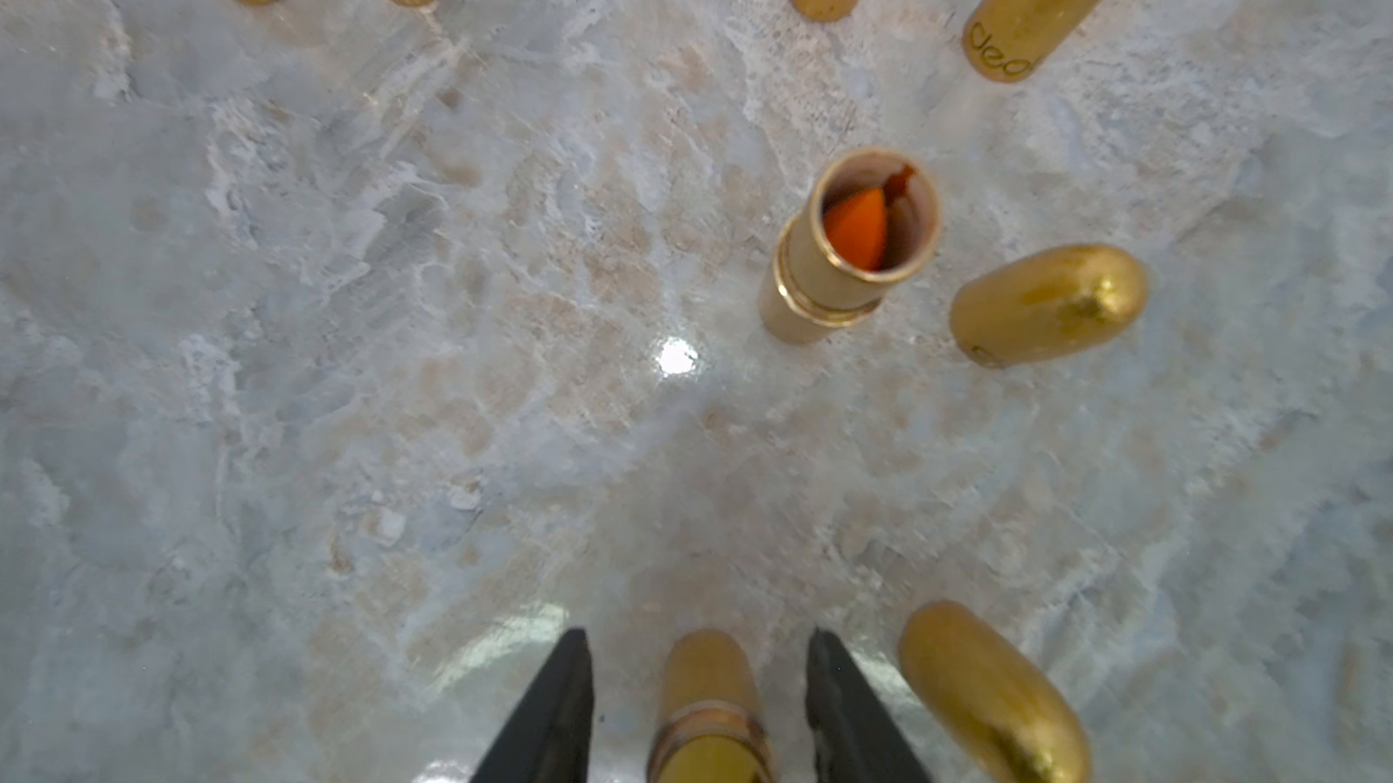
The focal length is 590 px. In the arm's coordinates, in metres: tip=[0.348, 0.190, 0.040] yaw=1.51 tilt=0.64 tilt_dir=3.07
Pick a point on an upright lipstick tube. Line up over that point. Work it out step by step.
Upright lipstick tube: at (709, 709)
Where the gripper would land: (711, 660)
Error right in the image ≈ 0.000 m
Error up in the image ≈ -0.003 m
Image right, in the arm's axes = (cos(yaw), sin(yaw)) = (cos(1.51), sin(1.51)) = (0.061, 0.998)
Image up, in the arm's axes = (-sin(yaw), cos(yaw)) = (-0.998, 0.061)
Move = error right × image right + error up × image up = 0.000 × (0.061, 0.998) + (-0.003) × (-0.998, 0.061) = (0.003, 0.000) m
Target = tip + move = (0.348, 0.190) + (0.003, 0.000) = (0.351, 0.190) m
Distance to move = √(0.003² + 0.000²) = 0.003 m
Already lined up (within 0.02 m)? 0.003 < 0.02, so yes
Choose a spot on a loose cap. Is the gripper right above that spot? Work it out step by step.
Loose cap: at (993, 699)
Where the gripper would land: (711, 660)
Error right in the image ≈ 0.045 m
Error up in the image ≈ -0.005 m
Image right, in the arm's axes = (cos(yaw), sin(yaw)) = (cos(1.51), sin(1.51)) = (0.061, 0.998)
Image up, in the arm's axes = (-sin(yaw), cos(yaw)) = (-0.998, 0.061)
Move = error right × image right + error up × image up = 0.045 × (0.061, 0.998) + (-0.005) × (-0.998, 0.061) = (0.008, 0.045) m
Target = tip + move = (0.348, 0.190) + (0.008, 0.045) = (0.356, 0.235) m
Distance to move = √(0.008² + 0.045²) = 0.046 m
Lined up (within 0.02 m)? 0.046 ≥ 0.02, so no
